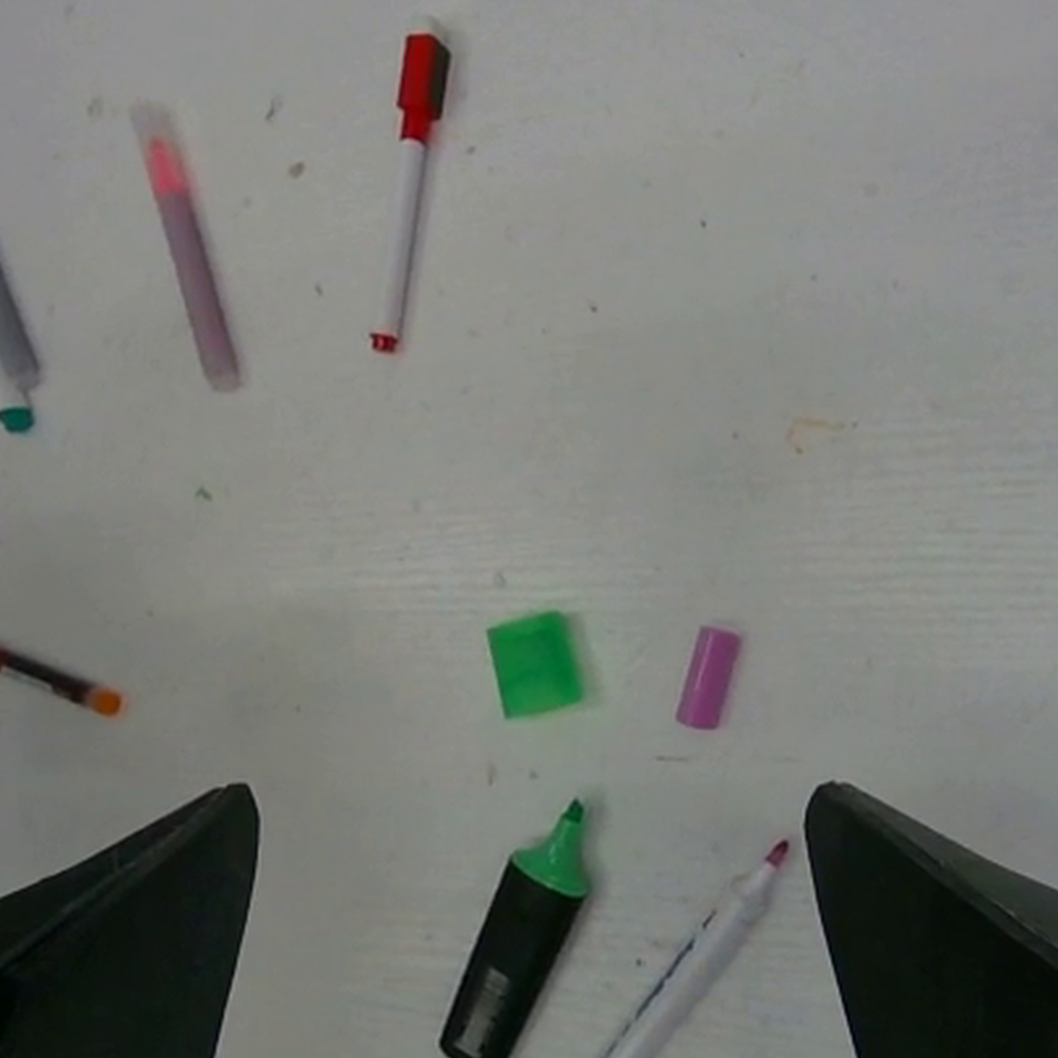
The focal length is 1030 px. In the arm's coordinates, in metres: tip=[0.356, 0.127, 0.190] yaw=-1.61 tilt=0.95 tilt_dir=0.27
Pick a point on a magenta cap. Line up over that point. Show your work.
Magenta cap: pixel (717, 644)
Spot straight below the gripper: (765, 702)
Error right in the image ≈ -0.014 m
Error up in the image ≈ 0.017 m
Image right, in the arm's axes = (cos(yaw), sin(yaw)) = (cos(-1.61), sin(-1.61)) = (-0.039, -0.999)
Image up, in the arm's axes = (-sin(yaw), cos(yaw)) = (0.999, -0.039)
Move = error right × image right + error up × image up = -0.014 × (-0.039, -0.999) + 0.017 × (0.999, -0.039) = (0.018, 0.013) m
Target = tip + move = (0.356, 0.127) + (0.018, 0.013) = (0.374, 0.140) m
Length of the move = √(0.018² + 0.013²) = 0.022 m
Lined up before the move (within 0.02 m)? 0.022 ≥ 0.02, so no
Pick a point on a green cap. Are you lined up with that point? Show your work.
Green cap: pixel (532, 657)
Spot straight below the gripper: (765, 702)
Error right in the image ≈ -0.073 m
Error up in the image ≈ 0.013 m
Image right, in the arm's axes = (cos(yaw), sin(yaw)) = (cos(-1.61), sin(-1.61)) = (-0.039, -0.999)
Image up, in the arm's axes = (-sin(yaw), cos(yaw)) = (0.999, -0.039)
Move = error right × image right + error up × image up = -0.073 × (-0.039, -0.999) + 0.013 × (0.999, -0.039) = (0.016, 0.072) m
Target = tip + move = (0.356, 0.127) + (0.016, 0.072) = (0.372, 0.199) m
Length of the move = √(0.016² + 0.072²) = 0.074 m
Lined up (within 0.02 m)? 0.074 ≥ 0.02, so no
